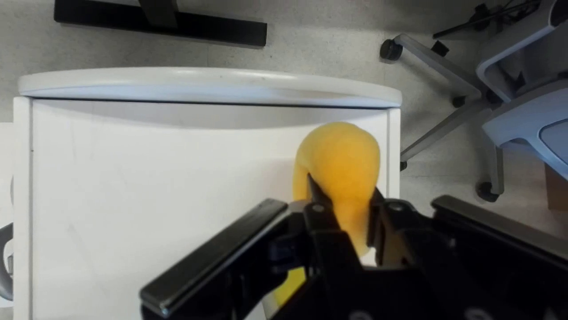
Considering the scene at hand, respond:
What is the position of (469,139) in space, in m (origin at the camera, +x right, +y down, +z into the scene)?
(0.708, -0.083, 1.250)

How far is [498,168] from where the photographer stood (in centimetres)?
111.0

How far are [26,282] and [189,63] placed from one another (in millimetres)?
904

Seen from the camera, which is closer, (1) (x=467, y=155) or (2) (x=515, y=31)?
(2) (x=515, y=31)

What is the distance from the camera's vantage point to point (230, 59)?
1.031 meters

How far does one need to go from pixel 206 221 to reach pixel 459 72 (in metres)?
1.075

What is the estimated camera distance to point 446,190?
1.240 m

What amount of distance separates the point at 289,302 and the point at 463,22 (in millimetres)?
1413

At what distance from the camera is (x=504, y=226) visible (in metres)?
0.112

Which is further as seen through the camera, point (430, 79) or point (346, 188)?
point (430, 79)

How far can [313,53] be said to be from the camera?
1.082m

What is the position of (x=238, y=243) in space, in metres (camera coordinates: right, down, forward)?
(-0.015, 0.026, 0.104)

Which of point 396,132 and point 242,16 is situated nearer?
point 396,132

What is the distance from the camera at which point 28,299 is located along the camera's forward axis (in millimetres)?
197

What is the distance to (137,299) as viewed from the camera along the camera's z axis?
213 mm

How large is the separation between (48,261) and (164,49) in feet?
3.003

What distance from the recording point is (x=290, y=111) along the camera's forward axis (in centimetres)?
23.1

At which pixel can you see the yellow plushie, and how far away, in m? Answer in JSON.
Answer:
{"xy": [348, 153], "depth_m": 0.160}
